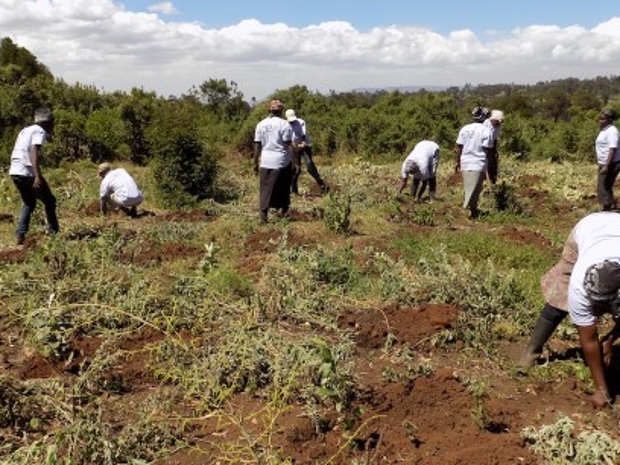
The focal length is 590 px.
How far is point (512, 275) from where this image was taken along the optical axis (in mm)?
5368

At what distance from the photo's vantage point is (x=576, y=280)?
3543 millimetres

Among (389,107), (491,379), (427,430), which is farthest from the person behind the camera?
(389,107)

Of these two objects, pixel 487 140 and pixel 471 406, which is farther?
pixel 487 140

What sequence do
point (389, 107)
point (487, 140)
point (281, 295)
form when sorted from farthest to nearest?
point (389, 107) > point (487, 140) > point (281, 295)

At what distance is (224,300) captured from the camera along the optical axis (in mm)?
4716

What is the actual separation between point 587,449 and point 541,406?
53cm

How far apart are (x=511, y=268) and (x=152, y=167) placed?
6.70 metres

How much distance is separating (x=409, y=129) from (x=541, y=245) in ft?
41.9

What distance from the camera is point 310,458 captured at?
3165 mm

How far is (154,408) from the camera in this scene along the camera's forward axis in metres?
3.45

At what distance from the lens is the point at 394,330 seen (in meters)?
4.65

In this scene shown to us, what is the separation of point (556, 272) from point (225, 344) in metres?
2.31

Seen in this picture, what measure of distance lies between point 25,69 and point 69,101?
17.2 feet

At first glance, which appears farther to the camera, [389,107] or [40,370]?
[389,107]

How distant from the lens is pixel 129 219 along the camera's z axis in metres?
8.29

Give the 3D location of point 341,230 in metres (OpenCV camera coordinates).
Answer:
(0.37, -0.02, 7.24)

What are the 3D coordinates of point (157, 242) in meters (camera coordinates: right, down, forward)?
(-1.78, 0.12, 6.75)

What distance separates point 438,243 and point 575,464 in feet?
12.5

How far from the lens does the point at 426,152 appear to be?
31.5 ft

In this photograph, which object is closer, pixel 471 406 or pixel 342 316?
pixel 471 406

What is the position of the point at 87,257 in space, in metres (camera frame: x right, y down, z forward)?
(-1.97, 0.22, 5.09)

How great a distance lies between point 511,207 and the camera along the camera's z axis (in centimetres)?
943
